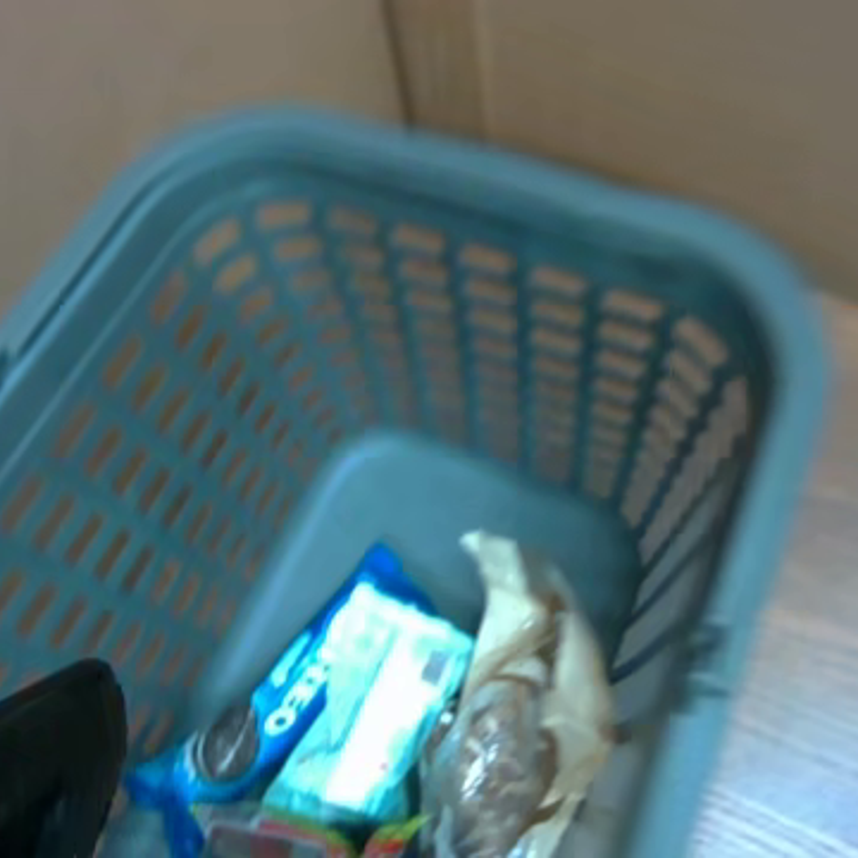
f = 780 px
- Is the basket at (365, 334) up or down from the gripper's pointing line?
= down
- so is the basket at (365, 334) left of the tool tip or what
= yes
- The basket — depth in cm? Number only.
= 45.9
